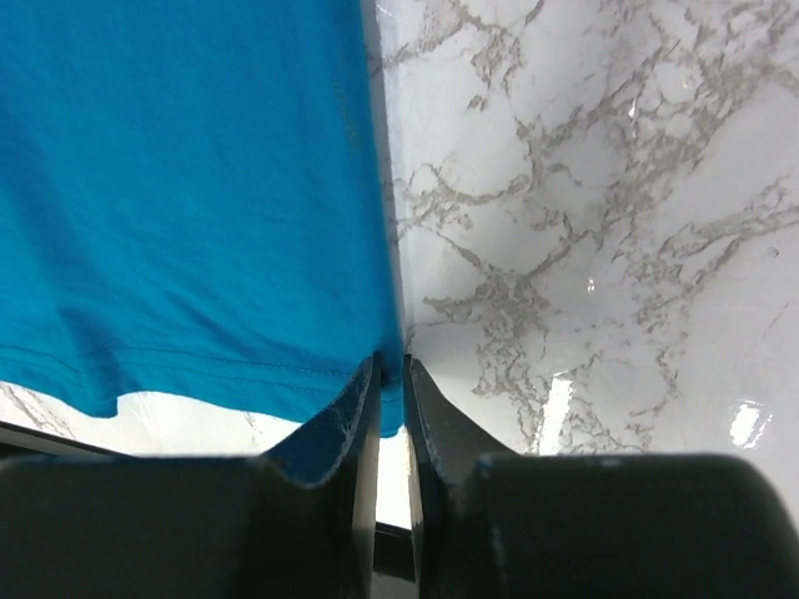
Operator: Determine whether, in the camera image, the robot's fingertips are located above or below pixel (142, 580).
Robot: The robot's fingertips appear above pixel (142, 580) in the camera image.
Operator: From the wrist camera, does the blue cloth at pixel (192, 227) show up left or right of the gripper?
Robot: From the hand's current position, the blue cloth at pixel (192, 227) is to the left.
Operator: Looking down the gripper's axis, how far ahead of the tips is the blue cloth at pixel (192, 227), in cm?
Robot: In the gripper's forward direction, the gap from the tips to the blue cloth at pixel (192, 227) measures 3.2 centimeters.
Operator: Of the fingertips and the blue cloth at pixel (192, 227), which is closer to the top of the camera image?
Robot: The blue cloth at pixel (192, 227) is nearer the top of the camera image than the fingertips.
